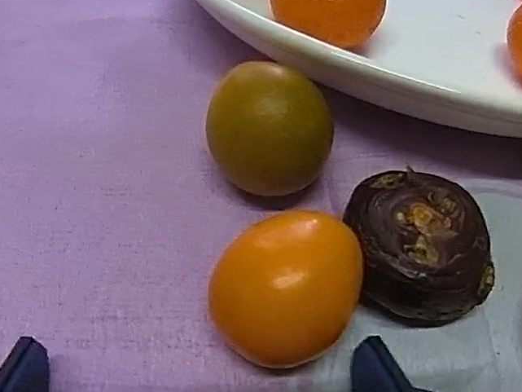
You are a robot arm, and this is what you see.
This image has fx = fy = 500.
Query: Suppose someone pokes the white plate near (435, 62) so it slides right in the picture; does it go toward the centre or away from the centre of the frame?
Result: Away from the centre.
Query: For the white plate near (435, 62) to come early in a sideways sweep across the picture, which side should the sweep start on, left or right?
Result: Right.
